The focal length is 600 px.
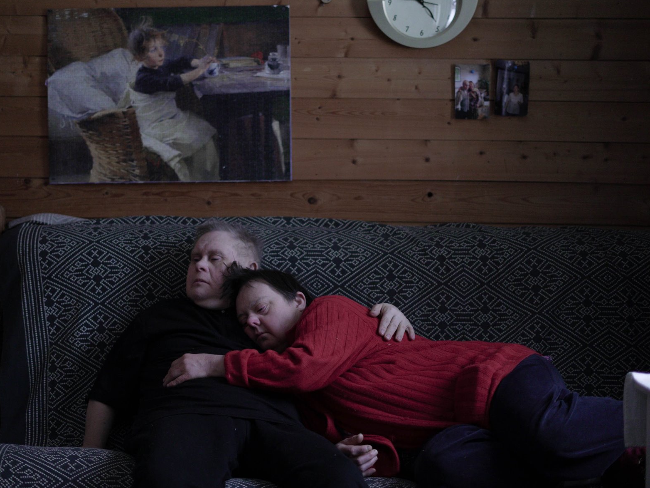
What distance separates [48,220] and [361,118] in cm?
104

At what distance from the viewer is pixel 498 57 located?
6.51ft

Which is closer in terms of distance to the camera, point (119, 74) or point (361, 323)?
point (361, 323)

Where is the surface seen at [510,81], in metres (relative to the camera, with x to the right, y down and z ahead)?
(0.62, -0.54, 1.98)

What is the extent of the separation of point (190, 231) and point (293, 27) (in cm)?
79

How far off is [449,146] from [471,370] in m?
0.97

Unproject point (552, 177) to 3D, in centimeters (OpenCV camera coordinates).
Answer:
(77, -23, 202)

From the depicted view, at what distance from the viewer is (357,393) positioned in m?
1.31

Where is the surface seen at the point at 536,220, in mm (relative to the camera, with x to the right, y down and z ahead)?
(718, -79, 2039)

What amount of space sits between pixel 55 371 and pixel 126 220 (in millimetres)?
501

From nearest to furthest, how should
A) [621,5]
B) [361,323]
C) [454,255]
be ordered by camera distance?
[361,323] → [454,255] → [621,5]

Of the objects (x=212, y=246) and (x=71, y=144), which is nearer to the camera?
(x=212, y=246)

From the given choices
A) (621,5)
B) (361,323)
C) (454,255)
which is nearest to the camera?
(361,323)

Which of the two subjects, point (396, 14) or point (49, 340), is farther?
point (396, 14)

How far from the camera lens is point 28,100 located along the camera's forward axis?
1.98 m

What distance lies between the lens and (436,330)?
1619mm

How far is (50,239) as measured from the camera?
165 cm

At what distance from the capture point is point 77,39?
6.41 feet

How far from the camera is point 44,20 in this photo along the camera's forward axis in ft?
6.44

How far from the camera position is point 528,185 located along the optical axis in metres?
2.03

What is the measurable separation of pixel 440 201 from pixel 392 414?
94 cm

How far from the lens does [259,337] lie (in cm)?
141

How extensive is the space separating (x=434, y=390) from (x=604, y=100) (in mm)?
1278
